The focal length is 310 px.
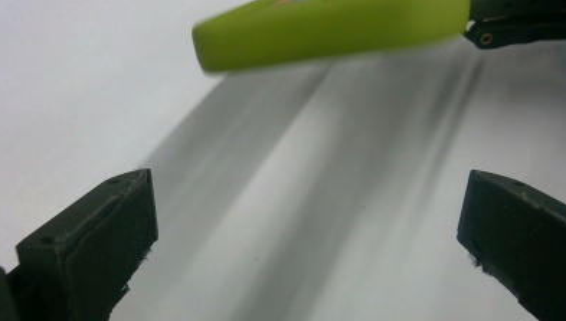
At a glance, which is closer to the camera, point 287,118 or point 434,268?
point 434,268

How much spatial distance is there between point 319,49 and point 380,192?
4.05 inches

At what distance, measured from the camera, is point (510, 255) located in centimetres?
7.6

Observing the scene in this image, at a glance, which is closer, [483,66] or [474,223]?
[474,223]

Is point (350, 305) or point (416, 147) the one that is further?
point (416, 147)

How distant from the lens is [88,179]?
0.193 m

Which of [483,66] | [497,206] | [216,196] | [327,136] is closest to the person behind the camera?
[497,206]

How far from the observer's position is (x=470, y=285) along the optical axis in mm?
180

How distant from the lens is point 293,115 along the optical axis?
0.222m

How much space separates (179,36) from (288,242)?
0.183 m

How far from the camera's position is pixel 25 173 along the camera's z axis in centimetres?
19.2

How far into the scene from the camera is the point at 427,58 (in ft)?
0.834

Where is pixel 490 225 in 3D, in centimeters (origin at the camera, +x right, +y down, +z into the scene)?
(5.4, 1.7, 8.1)

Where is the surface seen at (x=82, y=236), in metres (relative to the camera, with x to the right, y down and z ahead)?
(-0.039, 0.015, 0.060)

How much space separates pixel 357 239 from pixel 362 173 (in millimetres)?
44

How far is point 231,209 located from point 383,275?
0.097m

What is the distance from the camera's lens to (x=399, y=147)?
217mm

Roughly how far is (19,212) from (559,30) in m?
0.318

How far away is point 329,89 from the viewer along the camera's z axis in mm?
234

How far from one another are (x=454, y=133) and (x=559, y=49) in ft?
0.470

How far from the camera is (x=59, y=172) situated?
19.4 centimetres

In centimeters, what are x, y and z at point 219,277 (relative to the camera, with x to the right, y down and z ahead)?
(-3.5, 6.5, 17.3)

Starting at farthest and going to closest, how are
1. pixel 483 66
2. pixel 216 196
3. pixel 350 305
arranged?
pixel 483 66 > pixel 216 196 > pixel 350 305
